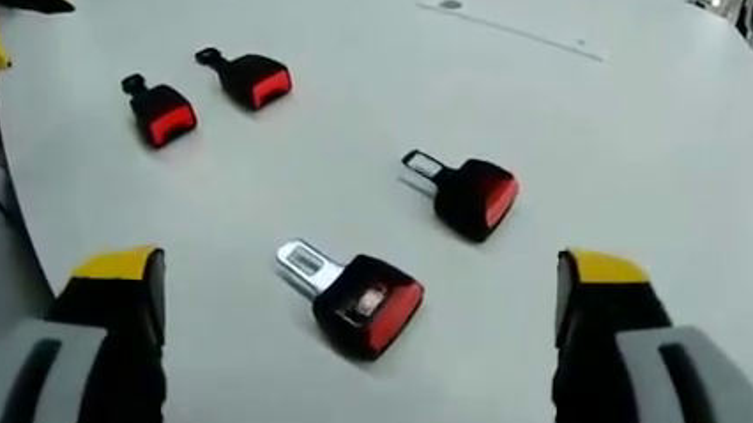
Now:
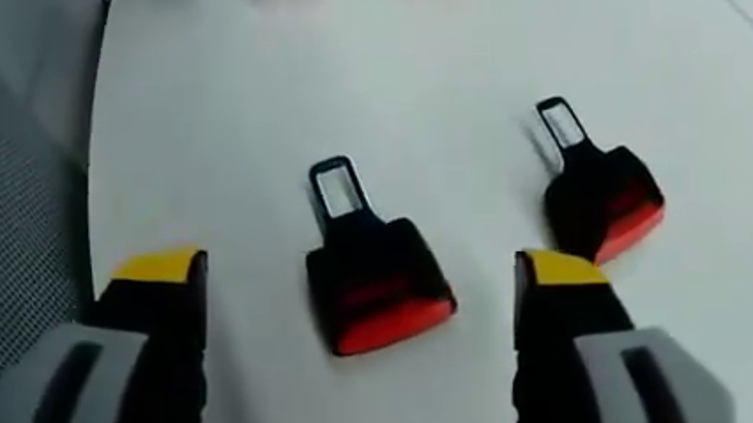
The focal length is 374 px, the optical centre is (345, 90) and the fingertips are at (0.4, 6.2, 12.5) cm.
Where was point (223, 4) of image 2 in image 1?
[131, 164]
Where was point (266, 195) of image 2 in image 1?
[247, 282]
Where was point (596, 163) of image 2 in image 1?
[457, 177]
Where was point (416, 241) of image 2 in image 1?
[377, 262]
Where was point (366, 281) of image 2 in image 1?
[358, 293]
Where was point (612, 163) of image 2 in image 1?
[468, 172]
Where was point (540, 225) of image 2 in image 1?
[442, 229]
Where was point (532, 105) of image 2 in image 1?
[399, 162]
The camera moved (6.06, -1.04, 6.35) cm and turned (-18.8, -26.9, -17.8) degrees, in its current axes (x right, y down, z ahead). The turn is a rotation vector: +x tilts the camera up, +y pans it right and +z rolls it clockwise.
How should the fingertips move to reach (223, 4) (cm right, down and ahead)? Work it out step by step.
Match in image 1: (131, 164)
Lens distortion: too large to triangulate
Depth by eye ~ 28.5 cm
Right of the camera ~ -9.9 cm
Down from the camera ~ -6.9 cm
Offset = (right, down, depth) - fingertips = (-9.9, -6.9, 28.5) - (0.4, 6.2, 12.5) = (-10.3, -13.1, 16.0) cm
Is that point where the fingertips would close? no
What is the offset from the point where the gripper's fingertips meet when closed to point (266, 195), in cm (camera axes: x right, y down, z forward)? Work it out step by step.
Match in image 1: (247, 282)
Lens distortion: too large to triangulate
Depth by eye ~ 17.9 cm
Right of the camera ~ -4.0 cm
Down from the camera ~ 5.3 cm
Offset = (right, down, depth) - fingertips = (-4.0, 5.3, 17.9) - (0.4, 6.2, 12.5) = (-4.4, -0.9, 5.4) cm
Is that point where the fingertips would close? no
